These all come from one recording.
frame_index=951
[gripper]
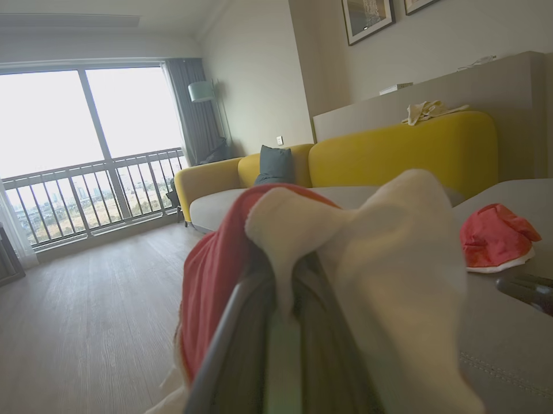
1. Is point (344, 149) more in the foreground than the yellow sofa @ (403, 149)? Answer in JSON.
{"value": false}
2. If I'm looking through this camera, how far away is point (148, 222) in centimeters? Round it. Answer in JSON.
{"value_cm": 333}
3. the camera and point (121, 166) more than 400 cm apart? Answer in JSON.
{"value": false}
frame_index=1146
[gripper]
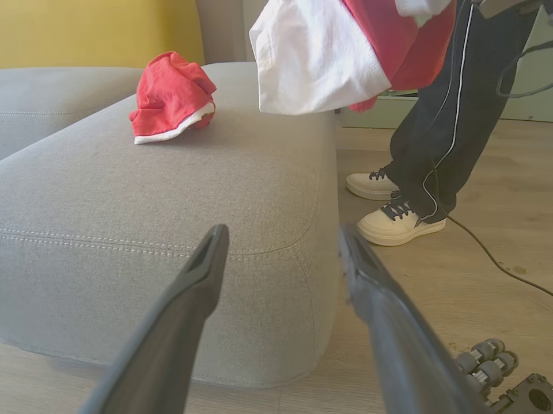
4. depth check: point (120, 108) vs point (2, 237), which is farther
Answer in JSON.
{"value": "point (120, 108)"}
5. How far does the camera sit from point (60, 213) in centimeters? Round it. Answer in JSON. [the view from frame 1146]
{"value_cm": 33}
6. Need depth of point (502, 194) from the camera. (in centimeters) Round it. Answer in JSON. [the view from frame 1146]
{"value_cm": 100}
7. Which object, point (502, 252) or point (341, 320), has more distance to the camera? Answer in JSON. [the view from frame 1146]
{"value": "point (502, 252)"}
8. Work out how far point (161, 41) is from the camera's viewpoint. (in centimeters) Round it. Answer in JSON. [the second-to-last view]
{"value_cm": 325}
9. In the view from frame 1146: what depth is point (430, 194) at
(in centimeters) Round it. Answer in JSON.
{"value_cm": 73}
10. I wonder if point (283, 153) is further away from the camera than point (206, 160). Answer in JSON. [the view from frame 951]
{"value": false}
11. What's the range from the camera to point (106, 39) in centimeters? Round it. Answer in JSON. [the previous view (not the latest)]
{"value_cm": 296}
